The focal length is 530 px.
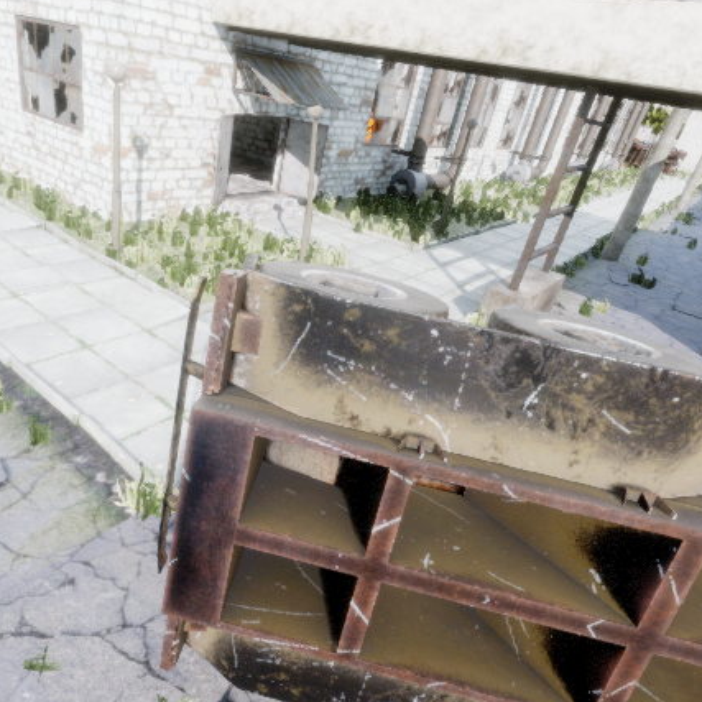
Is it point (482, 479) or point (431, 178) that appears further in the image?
point (431, 178)

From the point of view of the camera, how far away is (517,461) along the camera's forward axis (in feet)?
9.66

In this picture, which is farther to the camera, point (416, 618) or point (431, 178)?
point (431, 178)

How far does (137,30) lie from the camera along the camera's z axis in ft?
34.8

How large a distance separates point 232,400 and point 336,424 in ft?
1.95

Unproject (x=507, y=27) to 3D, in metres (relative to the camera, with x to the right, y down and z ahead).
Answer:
(2.43, -5.18, 8.95)

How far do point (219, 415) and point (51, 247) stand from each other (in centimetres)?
930

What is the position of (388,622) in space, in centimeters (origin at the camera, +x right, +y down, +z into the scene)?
(23, 177, 344)

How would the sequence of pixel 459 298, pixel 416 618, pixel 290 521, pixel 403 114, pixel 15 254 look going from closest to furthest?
pixel 290 521 → pixel 416 618 → pixel 15 254 → pixel 459 298 → pixel 403 114

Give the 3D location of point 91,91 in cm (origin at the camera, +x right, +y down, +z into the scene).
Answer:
(-573, -569, 1103)

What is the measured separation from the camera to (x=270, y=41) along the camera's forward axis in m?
13.8

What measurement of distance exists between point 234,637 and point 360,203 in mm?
16402

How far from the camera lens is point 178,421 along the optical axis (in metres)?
3.68

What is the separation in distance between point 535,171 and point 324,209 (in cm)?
2176

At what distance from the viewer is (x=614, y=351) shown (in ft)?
10.6

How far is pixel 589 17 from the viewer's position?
8.37 metres

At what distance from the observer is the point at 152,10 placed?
10.7 metres

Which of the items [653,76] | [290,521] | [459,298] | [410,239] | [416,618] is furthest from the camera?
[410,239]

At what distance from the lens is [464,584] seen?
2915 mm

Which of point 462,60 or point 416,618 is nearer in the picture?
point 416,618

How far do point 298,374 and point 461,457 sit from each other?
0.98m

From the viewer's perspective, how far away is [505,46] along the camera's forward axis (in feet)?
29.6

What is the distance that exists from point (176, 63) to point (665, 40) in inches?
368
